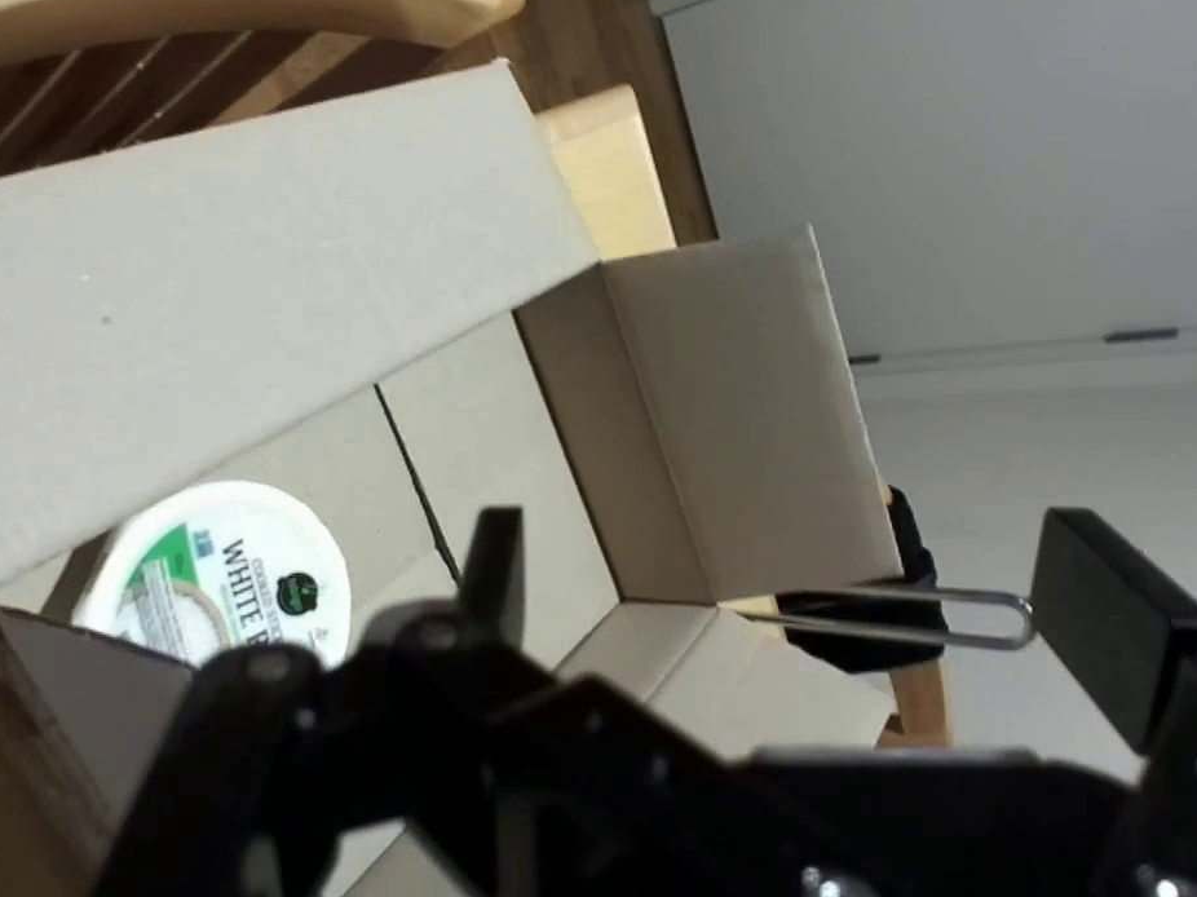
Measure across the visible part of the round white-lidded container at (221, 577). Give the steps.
True size ≈ 12.4 cm
Edges: (98, 569), (347, 576)
Apparent size = sqrt((347 - 98)^2 + (576 - 569)^2) = 249 px
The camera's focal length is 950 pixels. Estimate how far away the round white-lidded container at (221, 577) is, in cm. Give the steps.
Depth = focal length * true size / apparent size = 950 * 12.4 / 249 = 47.3 cm
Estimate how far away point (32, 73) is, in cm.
43.0
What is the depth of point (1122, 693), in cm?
13.4
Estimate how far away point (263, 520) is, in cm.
47.5
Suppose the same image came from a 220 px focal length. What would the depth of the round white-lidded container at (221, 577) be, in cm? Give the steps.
Depth = focal length * true size / apparent size = 220 * 12.4 / 249 = 11.0 cm
